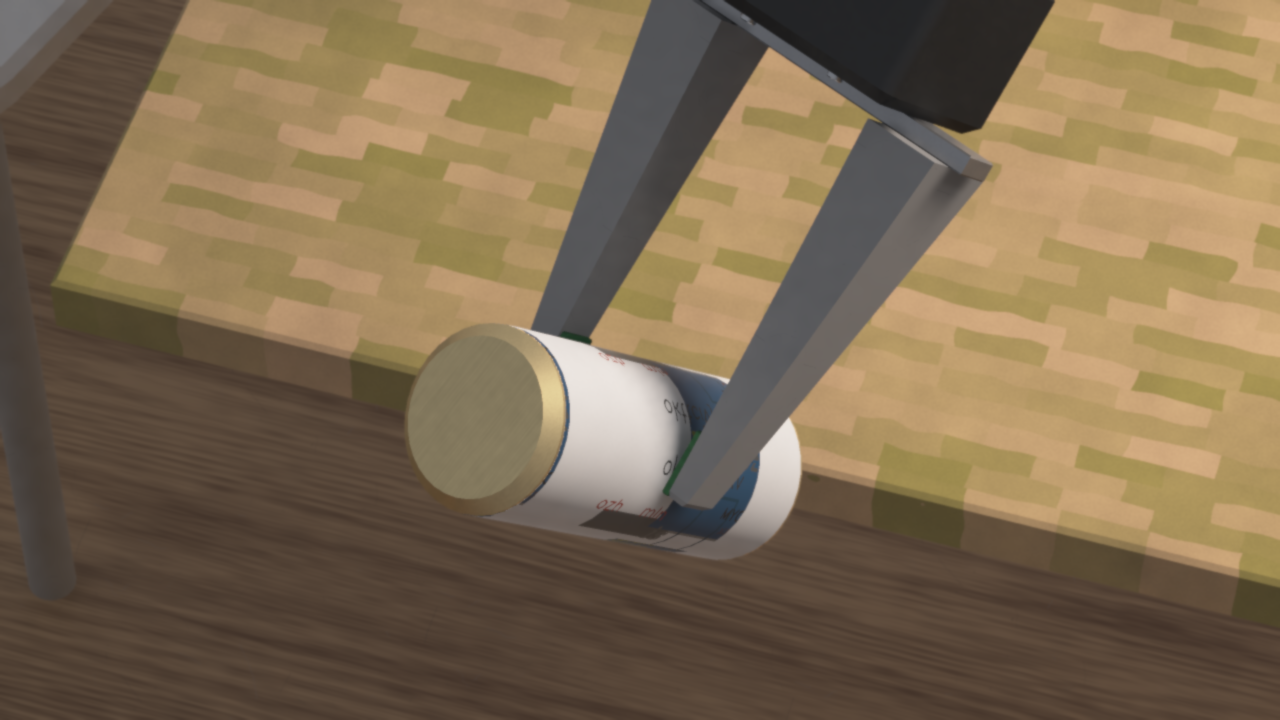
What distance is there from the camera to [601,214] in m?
1.29

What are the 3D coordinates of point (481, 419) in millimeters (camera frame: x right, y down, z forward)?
(-43, 16, 1236)

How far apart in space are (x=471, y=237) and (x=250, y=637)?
99.1cm

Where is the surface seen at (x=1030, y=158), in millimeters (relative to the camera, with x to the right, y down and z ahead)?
(148, -76, 1719)

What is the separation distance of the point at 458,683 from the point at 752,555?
19.4 cm

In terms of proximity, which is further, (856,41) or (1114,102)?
(1114,102)

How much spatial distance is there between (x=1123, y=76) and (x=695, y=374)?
47.9cm

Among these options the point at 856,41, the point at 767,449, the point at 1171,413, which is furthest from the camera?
the point at 1171,413

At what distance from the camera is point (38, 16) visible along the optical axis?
2.33m

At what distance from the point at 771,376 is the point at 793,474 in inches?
3.03

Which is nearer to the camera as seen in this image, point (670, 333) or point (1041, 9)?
point (1041, 9)

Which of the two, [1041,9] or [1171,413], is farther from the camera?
[1171,413]

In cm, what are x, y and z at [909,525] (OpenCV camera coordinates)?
(9.7, 6.0, 164.0)

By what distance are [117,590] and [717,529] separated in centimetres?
140.0

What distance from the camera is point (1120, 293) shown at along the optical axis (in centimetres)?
168.0

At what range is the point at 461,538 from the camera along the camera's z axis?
8.830 ft

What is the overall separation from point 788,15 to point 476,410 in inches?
5.44

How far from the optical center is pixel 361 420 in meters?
2.74

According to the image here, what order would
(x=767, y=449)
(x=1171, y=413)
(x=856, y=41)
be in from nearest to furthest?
(x=856, y=41) < (x=767, y=449) < (x=1171, y=413)

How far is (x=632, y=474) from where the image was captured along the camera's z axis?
125.9 centimetres

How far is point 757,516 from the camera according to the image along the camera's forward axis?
1.32 m

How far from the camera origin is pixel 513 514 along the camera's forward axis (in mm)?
1239

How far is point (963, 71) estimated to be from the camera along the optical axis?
1246 mm
